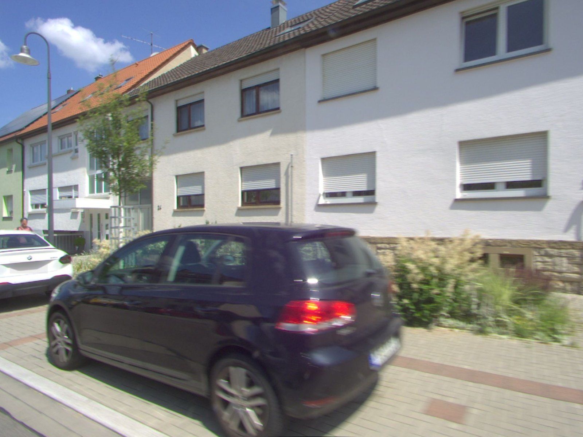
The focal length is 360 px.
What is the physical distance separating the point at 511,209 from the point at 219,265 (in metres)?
7.26

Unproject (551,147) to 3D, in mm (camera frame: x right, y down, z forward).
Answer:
(5384, -1411, 7170)

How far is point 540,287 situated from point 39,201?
84.5 feet

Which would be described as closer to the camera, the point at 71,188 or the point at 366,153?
the point at 366,153

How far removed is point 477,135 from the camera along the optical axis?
316 inches

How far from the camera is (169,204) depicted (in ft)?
48.8

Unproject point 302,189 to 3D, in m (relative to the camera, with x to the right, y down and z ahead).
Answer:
(0.34, -0.83, 10.90)

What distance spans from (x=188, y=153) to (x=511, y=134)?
10932 millimetres

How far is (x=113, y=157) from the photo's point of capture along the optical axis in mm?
6968

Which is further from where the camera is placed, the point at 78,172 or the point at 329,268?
the point at 78,172

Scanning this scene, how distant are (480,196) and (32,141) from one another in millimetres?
25540

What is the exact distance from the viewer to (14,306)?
6939 millimetres

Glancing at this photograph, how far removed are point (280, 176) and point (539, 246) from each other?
7.23m

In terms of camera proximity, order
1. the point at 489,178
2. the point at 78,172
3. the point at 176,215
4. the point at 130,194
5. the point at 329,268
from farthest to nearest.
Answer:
the point at 78,172, the point at 176,215, the point at 489,178, the point at 130,194, the point at 329,268

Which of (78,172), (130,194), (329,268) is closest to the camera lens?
(329,268)

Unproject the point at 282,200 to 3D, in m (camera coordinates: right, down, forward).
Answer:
(-0.27, -0.55, 11.34)

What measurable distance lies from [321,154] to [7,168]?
24770 millimetres

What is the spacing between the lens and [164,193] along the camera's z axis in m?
15.1

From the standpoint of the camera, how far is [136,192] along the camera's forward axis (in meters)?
6.88

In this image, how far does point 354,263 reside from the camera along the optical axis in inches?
134

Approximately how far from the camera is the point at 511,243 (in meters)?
7.52

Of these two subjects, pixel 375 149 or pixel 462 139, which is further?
pixel 375 149

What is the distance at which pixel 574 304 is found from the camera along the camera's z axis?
6064 millimetres
